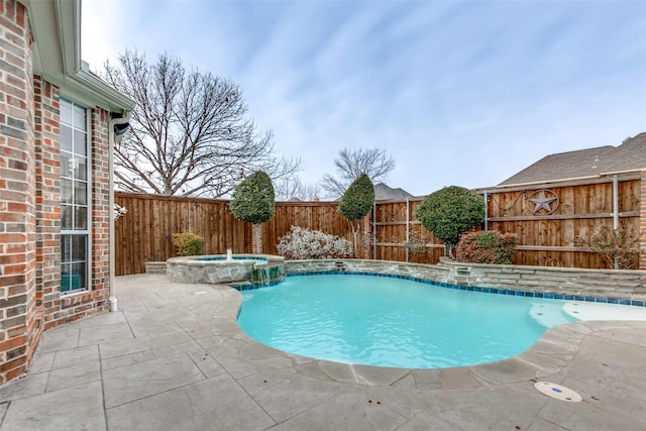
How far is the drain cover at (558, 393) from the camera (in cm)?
204.1
